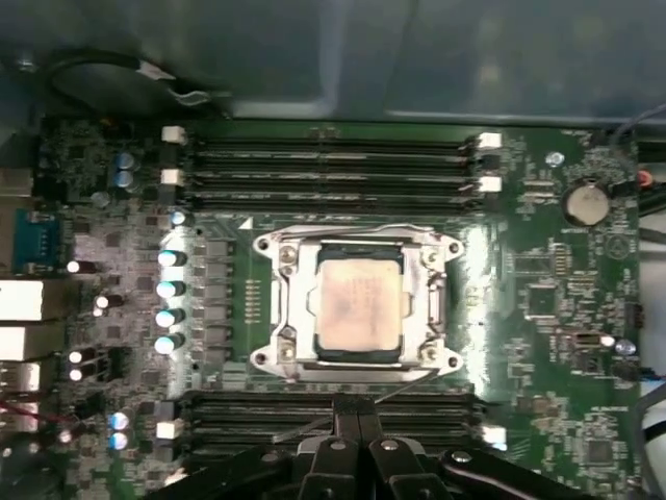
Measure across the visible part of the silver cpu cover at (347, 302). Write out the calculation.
Physical size ≈ 8.3 cm
Endpoints: (272, 301), (444, 304)
Size in pixels = sqrt((444 - 272)^2 + (304 - 301)^2) = 172 px
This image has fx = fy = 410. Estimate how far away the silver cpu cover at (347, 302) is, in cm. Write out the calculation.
Depth = focal length * physical size / size in pixels = 410 * 8.3 / 172 = 19.8 cm
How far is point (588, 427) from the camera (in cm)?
20.3
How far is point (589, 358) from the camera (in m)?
0.20
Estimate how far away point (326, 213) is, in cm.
20.4
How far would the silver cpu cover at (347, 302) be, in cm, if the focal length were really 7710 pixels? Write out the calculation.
Depth = focal length * physical size / size in pixels = 7710 * 8.3 / 172 = 372.1 cm
